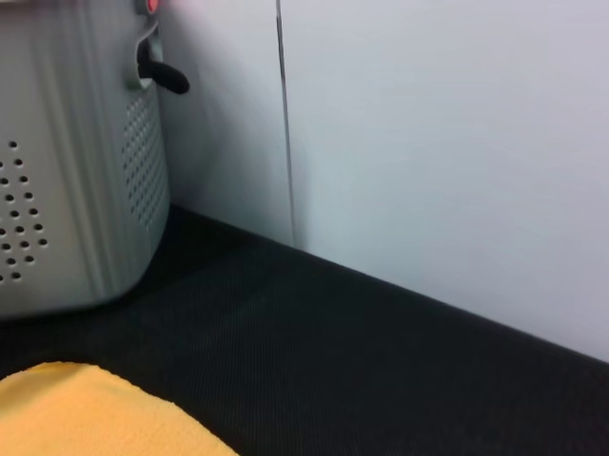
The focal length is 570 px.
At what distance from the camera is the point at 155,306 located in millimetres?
387

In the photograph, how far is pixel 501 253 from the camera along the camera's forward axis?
40.8 centimetres

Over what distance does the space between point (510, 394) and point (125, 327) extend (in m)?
0.232

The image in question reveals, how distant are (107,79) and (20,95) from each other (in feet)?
0.166

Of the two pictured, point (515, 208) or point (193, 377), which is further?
point (515, 208)

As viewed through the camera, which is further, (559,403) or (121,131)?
(121,131)

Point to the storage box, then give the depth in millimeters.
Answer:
(68,189), 335 millimeters

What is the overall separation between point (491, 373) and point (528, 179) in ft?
0.430

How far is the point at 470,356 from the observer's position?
1.091 feet

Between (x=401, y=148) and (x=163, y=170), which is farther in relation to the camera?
(x=163, y=170)

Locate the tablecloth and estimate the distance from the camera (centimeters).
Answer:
(381, 360), 33.1 centimeters

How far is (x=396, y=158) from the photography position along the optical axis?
0.428 m

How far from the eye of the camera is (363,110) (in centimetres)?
42.6

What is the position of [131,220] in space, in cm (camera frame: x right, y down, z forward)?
(-11.9, -0.6, 38.5)

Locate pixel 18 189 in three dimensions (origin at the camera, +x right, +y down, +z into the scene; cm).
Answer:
(-16.5, -2.3, 32.8)

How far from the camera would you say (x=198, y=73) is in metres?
0.504

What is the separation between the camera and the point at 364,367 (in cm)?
32.6

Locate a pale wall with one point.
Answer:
(448, 142)

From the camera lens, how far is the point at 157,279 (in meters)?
0.417

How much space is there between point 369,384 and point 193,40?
1.077 feet
